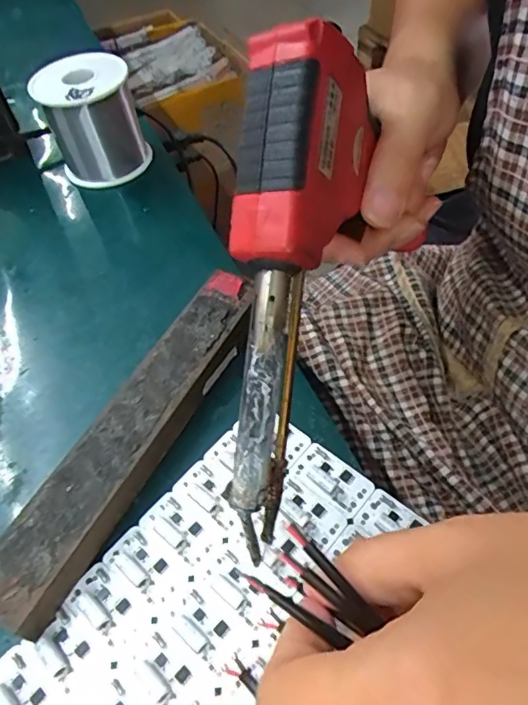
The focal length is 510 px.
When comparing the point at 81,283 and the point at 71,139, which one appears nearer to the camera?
the point at 81,283

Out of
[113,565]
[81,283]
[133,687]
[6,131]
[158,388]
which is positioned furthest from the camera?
[6,131]

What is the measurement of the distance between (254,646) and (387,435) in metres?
0.142

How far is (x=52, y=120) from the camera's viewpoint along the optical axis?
14.12 inches

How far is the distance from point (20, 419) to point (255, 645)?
157 millimetres

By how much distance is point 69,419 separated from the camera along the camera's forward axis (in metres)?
0.261

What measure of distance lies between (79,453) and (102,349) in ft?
0.259

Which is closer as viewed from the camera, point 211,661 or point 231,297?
point 211,661

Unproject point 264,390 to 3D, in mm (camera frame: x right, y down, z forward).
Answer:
(0, 13, 177)

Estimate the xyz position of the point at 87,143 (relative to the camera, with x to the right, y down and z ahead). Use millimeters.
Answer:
(-127, -151, 370)

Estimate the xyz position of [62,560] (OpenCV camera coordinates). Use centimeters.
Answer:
(-7.8, 8.0, 19.8)

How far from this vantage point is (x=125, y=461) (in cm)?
22.1

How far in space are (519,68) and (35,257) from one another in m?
0.292

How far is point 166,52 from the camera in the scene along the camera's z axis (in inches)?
47.07

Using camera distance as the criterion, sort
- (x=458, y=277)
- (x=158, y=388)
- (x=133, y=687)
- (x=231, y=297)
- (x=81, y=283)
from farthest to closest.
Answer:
(x=458, y=277) > (x=81, y=283) > (x=231, y=297) > (x=158, y=388) > (x=133, y=687)

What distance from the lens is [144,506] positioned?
225mm

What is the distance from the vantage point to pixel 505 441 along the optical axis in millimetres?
289

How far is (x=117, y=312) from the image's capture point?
304 mm

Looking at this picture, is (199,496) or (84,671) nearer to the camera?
(84,671)

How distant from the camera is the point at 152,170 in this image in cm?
39.2

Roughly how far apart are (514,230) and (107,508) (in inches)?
8.85

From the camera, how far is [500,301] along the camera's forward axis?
0.976 feet

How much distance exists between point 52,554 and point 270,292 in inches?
5.20
